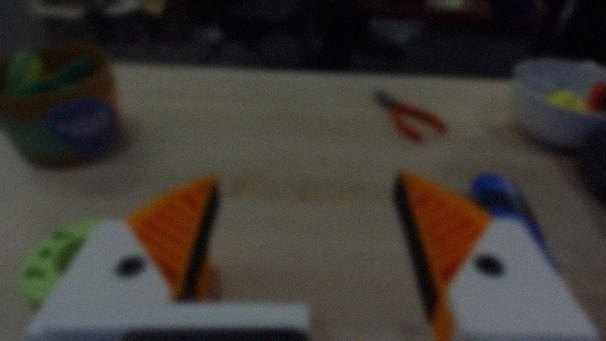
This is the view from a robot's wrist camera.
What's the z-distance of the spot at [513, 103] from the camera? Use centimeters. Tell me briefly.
It's roughly 50.7 centimetres from the lens.
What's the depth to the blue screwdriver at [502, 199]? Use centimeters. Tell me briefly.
Close to 36.2 centimetres.
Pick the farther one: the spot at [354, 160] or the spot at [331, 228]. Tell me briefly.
The spot at [354, 160], I'd say.
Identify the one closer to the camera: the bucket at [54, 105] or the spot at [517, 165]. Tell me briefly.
The bucket at [54, 105], I think.
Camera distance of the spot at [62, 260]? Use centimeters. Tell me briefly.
The depth is 32.7 centimetres.
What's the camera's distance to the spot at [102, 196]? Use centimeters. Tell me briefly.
Roughly 40.2 centimetres from the viewpoint.
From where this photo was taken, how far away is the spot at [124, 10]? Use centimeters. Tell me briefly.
Close to 293.2 centimetres.
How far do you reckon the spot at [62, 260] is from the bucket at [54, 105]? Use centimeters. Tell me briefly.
16.0 centimetres
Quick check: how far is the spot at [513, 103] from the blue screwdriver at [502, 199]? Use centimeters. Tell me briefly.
About 20.9 centimetres, straight-line.
